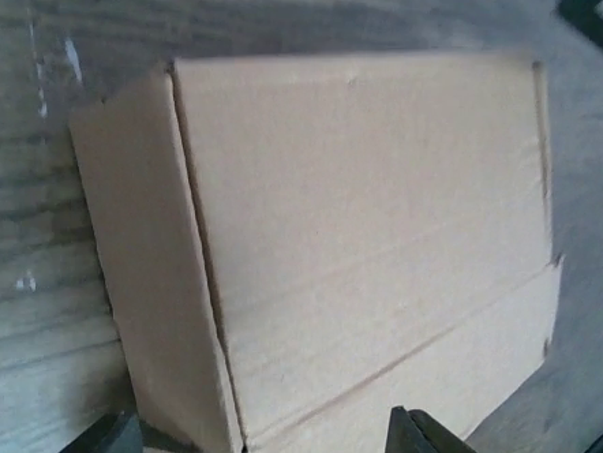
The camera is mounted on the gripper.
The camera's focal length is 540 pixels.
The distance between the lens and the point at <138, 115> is 12 centimetres.
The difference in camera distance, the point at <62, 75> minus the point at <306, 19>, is -7 centimetres.
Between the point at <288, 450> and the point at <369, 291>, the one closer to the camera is the point at <288, 450>.
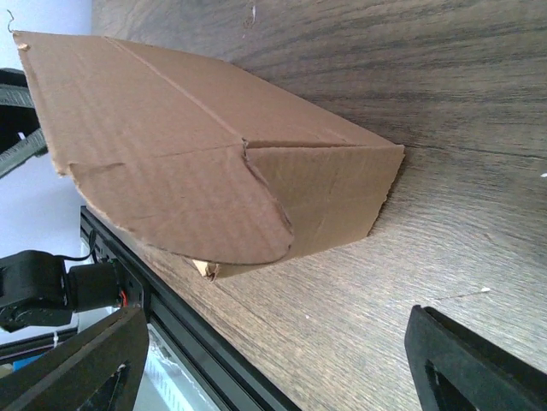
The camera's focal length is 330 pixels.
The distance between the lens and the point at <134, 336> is 9 centimetres.
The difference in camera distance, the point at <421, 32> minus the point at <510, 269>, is 2 centimetres.
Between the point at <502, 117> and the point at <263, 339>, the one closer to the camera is the point at <502, 117>.
